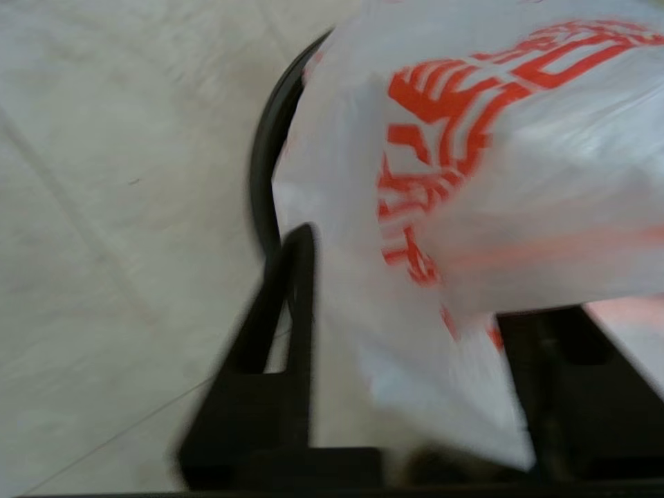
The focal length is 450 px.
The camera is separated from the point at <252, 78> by 54.1cm.
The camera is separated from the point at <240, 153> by 55.1cm.
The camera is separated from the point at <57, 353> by 54.9cm.
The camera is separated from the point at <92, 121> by 51.4cm.
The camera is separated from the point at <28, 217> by 51.8cm.
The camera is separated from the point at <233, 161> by 55.2cm.
